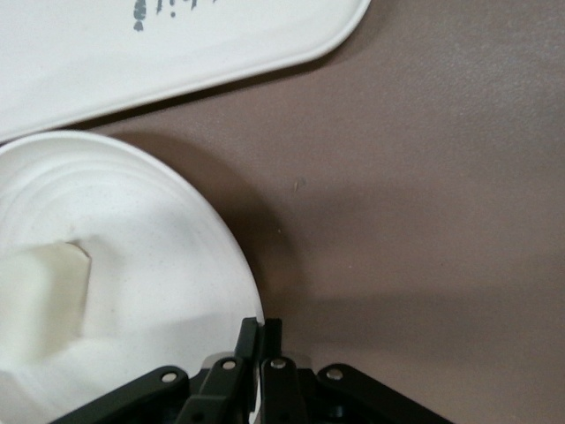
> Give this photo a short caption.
Black gripper beside white tableware
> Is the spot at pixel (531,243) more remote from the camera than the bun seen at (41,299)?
Nope.
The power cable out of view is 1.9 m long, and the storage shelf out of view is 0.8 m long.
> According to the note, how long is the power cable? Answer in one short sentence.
The power cable is 1.9 m long.
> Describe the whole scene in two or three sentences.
A round white plate holding a pale, smooth object sits at the left on a brownish surface. Part of a white tray-like item with grey markings shows at the top left. A black gripper with visible screws reaches in from the bottom edge.
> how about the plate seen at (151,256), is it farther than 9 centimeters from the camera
Yep.
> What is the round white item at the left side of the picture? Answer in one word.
Plate
